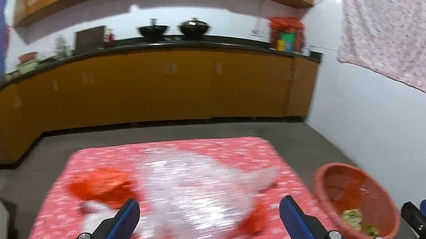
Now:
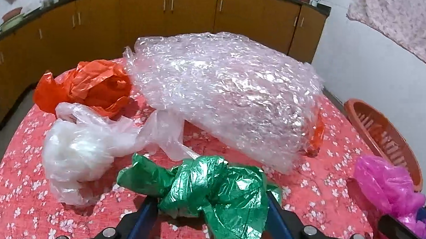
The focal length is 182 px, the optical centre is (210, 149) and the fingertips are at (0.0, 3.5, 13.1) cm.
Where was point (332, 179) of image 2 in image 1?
out of view
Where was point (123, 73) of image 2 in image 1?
[127, 178]
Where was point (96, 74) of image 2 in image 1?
[110, 180]
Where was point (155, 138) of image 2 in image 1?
[147, 228]
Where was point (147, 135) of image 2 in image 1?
[143, 226]
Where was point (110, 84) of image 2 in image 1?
[119, 187]
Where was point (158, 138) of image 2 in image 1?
[148, 229]
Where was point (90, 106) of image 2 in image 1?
[106, 201]
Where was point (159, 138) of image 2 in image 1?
[149, 229]
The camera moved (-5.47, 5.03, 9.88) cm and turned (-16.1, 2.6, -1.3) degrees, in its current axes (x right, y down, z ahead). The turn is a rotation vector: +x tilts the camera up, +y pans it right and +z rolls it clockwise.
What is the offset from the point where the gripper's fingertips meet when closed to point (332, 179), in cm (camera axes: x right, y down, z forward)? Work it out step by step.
Match in image 1: out of view, so can't triangulate
Depth by eye ≈ 15.9 cm
Right of the camera ≈ 12.9 cm
Down from the camera ≈ 3.2 cm
Offset = (right, down, depth) - fingertips = (12.9, 3.2, 15.9) - (0.0, 3.5, 13.1) = (12.9, -0.3, 2.8) cm
Between the fingers? no
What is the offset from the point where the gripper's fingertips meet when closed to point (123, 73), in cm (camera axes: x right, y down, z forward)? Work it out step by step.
Match in image 1: (127, 178)
Lens distortion: too large to triangulate
Depth by eye ≈ 16.4 cm
Right of the camera ≈ -9.2 cm
Down from the camera ≈ -8.0 cm
Offset = (right, down, depth) - fingertips = (-9.2, -8.0, 16.4) - (0.0, 3.5, 13.1) = (-9.2, -11.5, 3.3) cm
Between the fingers? no
